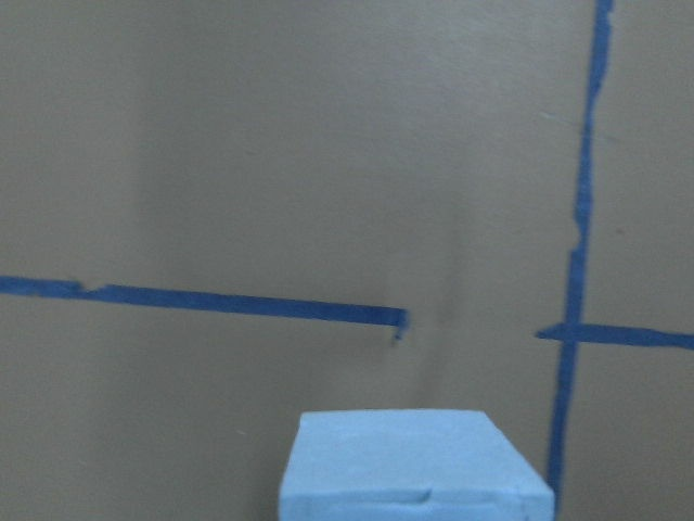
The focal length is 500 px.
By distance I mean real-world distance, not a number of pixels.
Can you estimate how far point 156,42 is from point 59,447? 8.9 inches.
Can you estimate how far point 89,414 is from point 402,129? 9.0 inches.
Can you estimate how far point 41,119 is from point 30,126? 0.3 inches.
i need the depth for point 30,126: 10.7 inches.
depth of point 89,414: 10.7 inches.
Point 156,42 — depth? 10.8 inches.
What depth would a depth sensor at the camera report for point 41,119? 10.7 inches.
